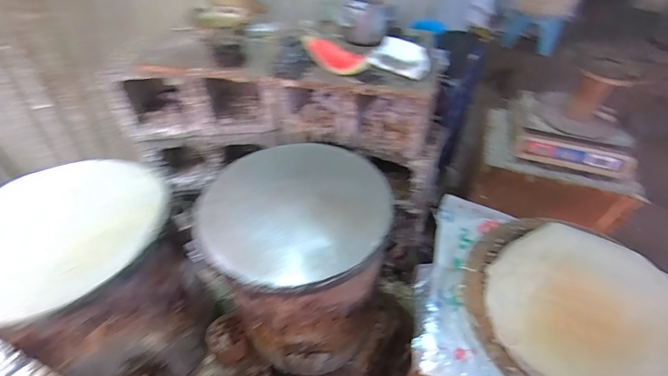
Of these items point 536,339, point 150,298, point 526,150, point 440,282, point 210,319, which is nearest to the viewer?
point 536,339

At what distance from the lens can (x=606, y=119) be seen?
105.0 centimetres

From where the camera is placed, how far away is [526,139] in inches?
41.36

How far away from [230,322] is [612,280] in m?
0.914

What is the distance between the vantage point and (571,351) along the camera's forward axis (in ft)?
1.835

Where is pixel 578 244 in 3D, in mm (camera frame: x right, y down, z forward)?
(538, 124, 725)

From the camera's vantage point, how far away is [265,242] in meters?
0.623

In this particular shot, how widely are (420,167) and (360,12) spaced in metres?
0.398

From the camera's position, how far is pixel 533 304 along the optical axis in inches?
23.56

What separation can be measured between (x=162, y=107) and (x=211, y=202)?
1.440 feet

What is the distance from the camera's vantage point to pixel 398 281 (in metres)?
1.310

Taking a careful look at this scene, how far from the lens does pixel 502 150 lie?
109.7 cm

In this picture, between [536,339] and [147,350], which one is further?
[147,350]

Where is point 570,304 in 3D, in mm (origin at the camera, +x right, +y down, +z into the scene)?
(458, 226, 637)

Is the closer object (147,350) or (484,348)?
(484,348)

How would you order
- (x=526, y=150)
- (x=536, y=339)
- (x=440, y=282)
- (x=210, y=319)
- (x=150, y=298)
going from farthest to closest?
1. (x=526, y=150)
2. (x=210, y=319)
3. (x=440, y=282)
4. (x=150, y=298)
5. (x=536, y=339)

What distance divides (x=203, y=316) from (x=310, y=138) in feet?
1.867

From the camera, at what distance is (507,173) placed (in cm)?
108.6

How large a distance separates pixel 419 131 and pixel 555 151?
53.1 cm

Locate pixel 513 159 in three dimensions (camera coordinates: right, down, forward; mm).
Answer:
(588, -92, 1090)

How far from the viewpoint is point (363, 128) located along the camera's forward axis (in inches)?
35.39

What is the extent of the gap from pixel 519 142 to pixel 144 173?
3.483ft

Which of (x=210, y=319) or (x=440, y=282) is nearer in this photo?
(x=440, y=282)
